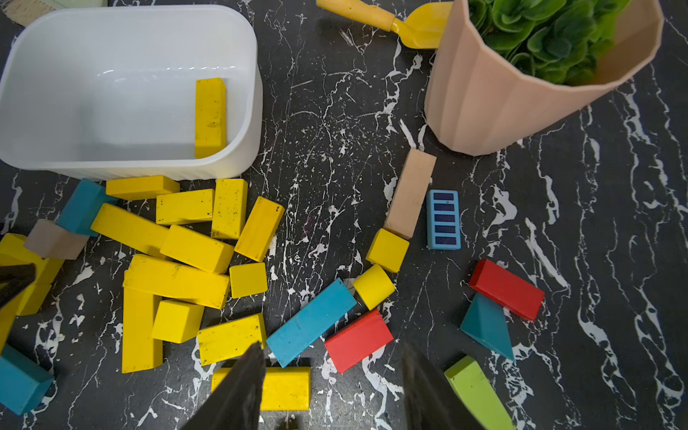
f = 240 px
### Does the plant pot at (488, 105) appear somewhere other than right of the photo's centre?
no

### Pushing the plant pot at (488, 105) leftward: does that bring it nearer the image centre?
yes

